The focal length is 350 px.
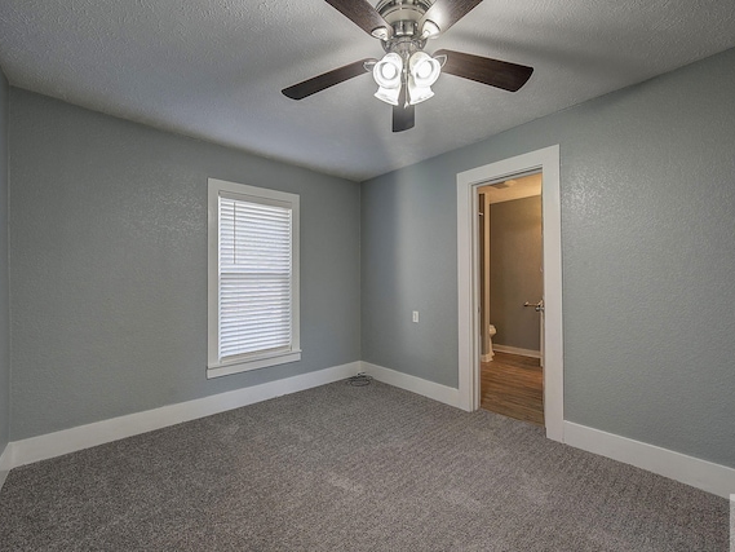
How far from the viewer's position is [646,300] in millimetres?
2080

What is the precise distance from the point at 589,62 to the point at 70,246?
11.6 ft

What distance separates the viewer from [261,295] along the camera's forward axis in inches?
137

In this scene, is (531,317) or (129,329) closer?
(129,329)

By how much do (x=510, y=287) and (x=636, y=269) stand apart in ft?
11.6

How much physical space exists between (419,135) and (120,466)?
125 inches

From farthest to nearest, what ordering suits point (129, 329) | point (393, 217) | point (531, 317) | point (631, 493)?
point (531, 317) → point (393, 217) → point (129, 329) → point (631, 493)

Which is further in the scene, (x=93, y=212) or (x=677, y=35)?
(x=93, y=212)

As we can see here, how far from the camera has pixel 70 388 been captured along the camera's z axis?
2.48 meters

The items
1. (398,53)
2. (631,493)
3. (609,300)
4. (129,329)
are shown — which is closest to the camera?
(398,53)

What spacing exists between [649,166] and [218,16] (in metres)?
2.53

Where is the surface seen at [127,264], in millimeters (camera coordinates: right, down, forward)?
(-1827, -88, 2723)

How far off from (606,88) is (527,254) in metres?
3.45

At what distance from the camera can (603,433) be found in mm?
2254

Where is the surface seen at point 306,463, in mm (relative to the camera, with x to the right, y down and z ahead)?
(-389, 1218, 2268)

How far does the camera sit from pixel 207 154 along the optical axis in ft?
10.2

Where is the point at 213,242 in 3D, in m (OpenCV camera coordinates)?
(-1.36, -0.30, 3.14)

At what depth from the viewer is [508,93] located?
2.23 m

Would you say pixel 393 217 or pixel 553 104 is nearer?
pixel 553 104

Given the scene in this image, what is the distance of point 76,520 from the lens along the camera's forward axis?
5.87ft

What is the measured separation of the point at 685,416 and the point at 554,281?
3.49ft

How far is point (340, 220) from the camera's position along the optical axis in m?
4.10

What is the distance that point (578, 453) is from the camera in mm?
2301
